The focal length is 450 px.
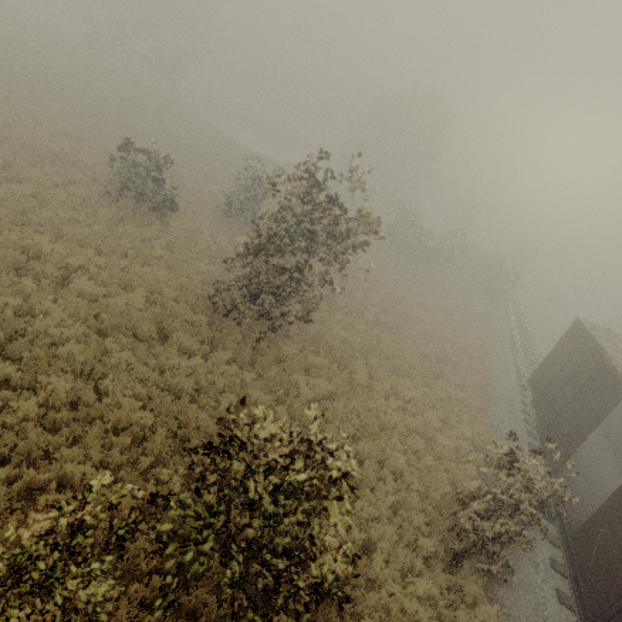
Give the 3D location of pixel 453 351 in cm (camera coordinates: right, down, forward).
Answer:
(764, 211, 2395)

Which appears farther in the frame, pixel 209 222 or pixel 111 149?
pixel 111 149

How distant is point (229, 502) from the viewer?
7944 millimetres

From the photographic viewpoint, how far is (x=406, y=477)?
12.6 metres

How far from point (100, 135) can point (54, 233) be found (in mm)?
14610

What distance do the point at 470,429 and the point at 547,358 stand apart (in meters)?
6.40

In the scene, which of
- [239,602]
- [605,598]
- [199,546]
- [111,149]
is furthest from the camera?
[111,149]

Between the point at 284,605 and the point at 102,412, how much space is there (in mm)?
5583

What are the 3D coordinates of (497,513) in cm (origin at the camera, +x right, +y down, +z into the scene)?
(440, 472, 1066)

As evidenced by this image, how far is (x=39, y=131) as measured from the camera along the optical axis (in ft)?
73.2

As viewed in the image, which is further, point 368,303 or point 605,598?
point 368,303

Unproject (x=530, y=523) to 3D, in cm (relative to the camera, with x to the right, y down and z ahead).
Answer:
(527, 506, 1087)

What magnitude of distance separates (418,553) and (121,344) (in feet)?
29.1

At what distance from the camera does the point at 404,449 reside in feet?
46.3

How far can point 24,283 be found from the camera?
39.5ft

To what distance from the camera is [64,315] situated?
11.7 metres

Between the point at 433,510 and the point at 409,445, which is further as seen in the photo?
the point at 409,445

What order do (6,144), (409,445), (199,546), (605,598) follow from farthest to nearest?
1. (6,144)
2. (409,445)
3. (605,598)
4. (199,546)

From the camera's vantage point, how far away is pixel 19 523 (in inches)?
300

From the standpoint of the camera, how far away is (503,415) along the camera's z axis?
19366 millimetres

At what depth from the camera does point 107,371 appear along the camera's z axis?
1122 centimetres
